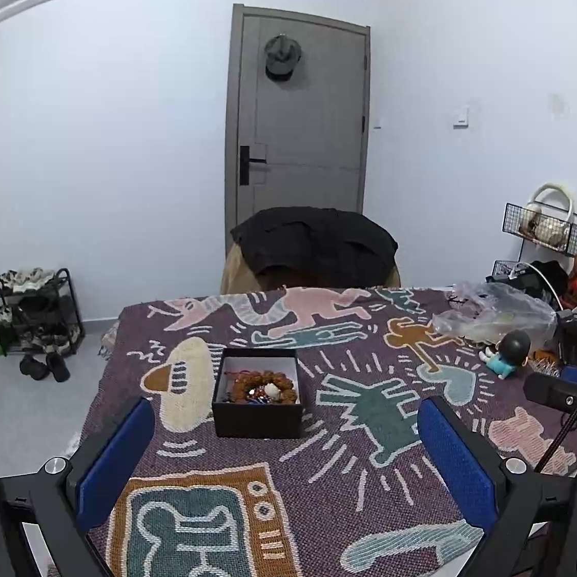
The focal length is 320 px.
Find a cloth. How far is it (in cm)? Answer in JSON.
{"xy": [342, 248], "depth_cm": 89.7}
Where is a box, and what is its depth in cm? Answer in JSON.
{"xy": [280, 422], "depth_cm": 35.5}
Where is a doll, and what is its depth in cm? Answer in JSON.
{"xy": [510, 355], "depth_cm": 44.0}
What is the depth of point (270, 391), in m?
0.394
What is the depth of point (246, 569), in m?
0.212
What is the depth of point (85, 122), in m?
1.316
